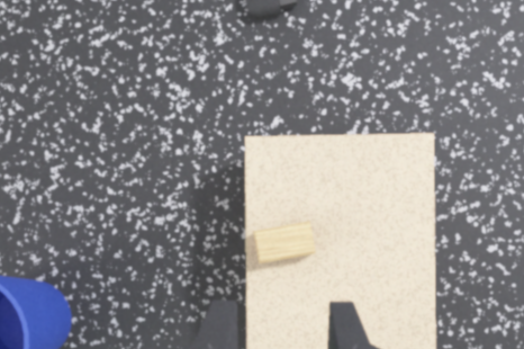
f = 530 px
Lateral shift needed to align the end effector with the cup at pixel 7,331 in centimeters? No need to be exact.
Left by 22 centimeters.
Lateral shift needed to align the end effector with the box at pixel 353,259 in centimeters? No need to be exact.
Right by 4 centimeters.
Lateral shift needed to align the end effector with pixel 453,274 in centimeters? No need to be exact.
Right by 13 centimeters.
